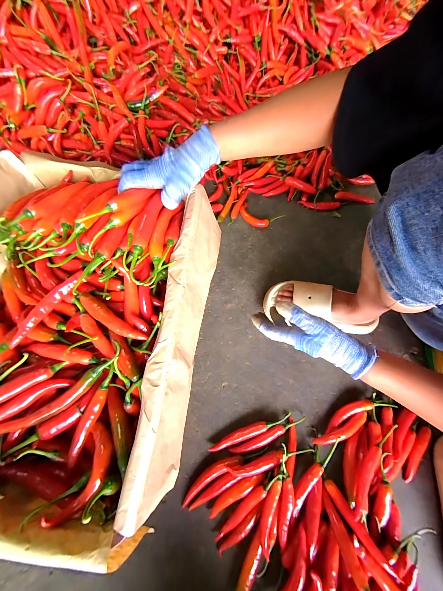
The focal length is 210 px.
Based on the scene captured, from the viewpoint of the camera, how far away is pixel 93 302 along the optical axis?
284mm

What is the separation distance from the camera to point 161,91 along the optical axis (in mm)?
508

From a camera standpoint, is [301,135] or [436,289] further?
[301,135]

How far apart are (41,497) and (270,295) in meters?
0.449

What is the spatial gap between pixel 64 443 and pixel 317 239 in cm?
64.0

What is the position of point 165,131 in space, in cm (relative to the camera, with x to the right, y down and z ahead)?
(-13.7, -40.6, 52.6)

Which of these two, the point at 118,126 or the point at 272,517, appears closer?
the point at 272,517

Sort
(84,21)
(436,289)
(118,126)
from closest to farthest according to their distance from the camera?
(436,289), (118,126), (84,21)

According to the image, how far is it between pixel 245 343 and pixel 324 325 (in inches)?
8.90

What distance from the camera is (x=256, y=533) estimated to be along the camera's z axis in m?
0.350

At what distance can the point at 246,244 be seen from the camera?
0.557 meters

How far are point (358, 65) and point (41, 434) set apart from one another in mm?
532

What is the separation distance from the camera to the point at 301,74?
28.23 inches

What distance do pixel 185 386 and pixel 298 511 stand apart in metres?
0.290

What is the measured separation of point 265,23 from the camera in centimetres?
67.7

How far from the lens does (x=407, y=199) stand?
156 mm

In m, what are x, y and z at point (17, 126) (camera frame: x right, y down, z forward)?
(-0.481, -0.399, 0.502)

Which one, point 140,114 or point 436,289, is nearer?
point 436,289

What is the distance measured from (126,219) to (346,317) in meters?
0.421

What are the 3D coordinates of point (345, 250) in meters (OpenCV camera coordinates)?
(0.324, -0.117, 0.554)

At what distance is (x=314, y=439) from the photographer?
407 millimetres

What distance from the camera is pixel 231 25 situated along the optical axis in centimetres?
66.4

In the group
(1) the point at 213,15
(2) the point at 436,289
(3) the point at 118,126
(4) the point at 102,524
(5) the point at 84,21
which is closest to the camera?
(2) the point at 436,289
